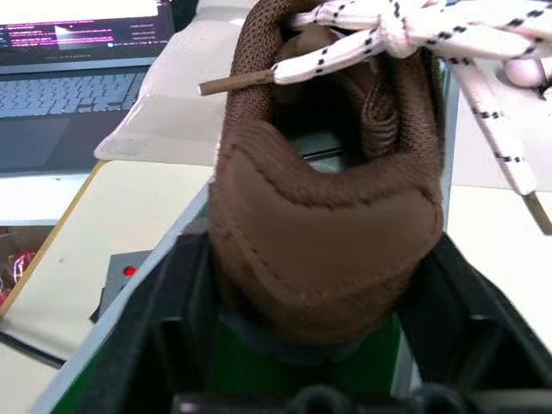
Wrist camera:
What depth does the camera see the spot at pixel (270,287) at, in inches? 2.7 in
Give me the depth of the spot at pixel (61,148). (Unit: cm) 40.2 cm
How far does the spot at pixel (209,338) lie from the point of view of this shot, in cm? 7.3 cm
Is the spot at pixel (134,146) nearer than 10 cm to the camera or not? no
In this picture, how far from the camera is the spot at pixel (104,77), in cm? 51.9 cm
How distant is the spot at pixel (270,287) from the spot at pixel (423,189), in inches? 1.4 in
